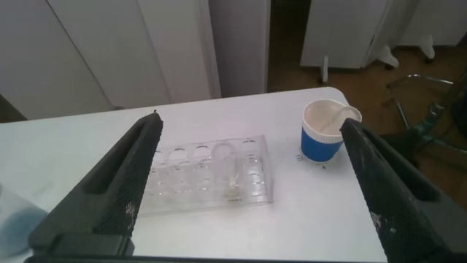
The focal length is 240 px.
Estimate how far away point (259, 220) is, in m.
0.352
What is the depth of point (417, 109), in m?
1.360
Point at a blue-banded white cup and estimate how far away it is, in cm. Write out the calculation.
Position in the image: (325, 116)
Endpoints: (302, 154), (341, 103)
Size in pixels = √((341 - 302)² + (154 - 103)²) = 64 px
Real size ≈ 10.3 cm
Depth = focal length × real size / size in pixels = 240 × 10.3 / 64 = 38.6 cm
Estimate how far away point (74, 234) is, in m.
0.065
